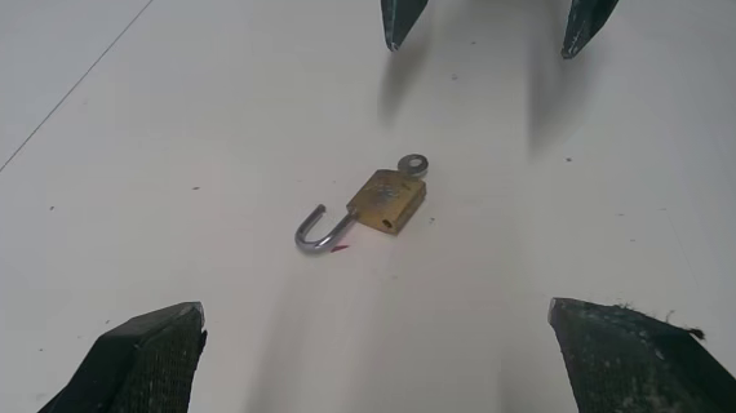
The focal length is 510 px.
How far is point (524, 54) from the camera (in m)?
0.235
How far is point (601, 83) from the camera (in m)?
0.213
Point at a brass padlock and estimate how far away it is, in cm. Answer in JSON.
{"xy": [391, 196], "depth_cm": 19.5}
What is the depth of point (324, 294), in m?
0.185
